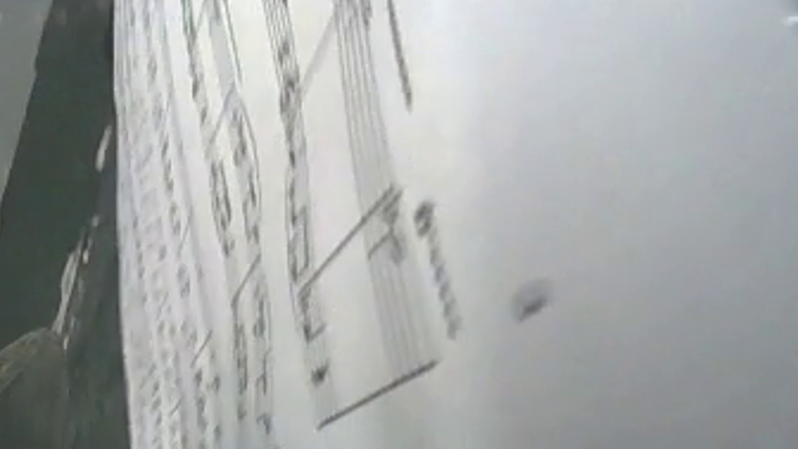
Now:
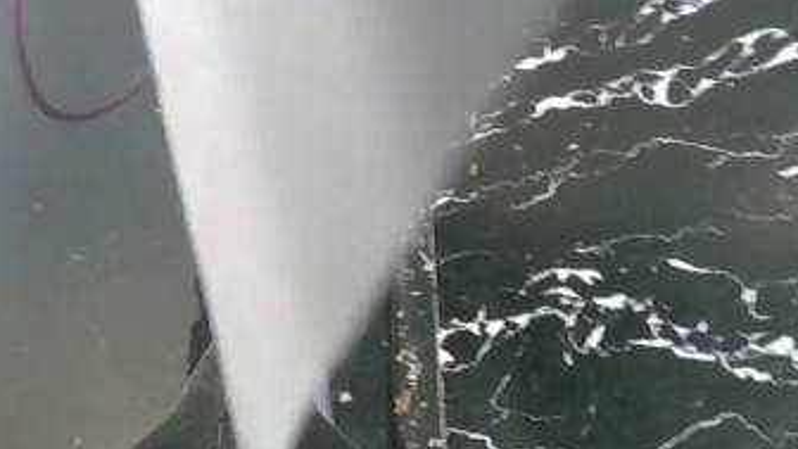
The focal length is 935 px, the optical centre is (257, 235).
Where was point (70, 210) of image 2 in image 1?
out of view
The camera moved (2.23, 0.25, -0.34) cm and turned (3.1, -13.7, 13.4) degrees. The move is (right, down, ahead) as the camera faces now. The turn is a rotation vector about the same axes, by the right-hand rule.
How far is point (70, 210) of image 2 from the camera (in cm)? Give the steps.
Same point in image 1: out of view, so can't triangulate
Depth ≈ 64.5 cm
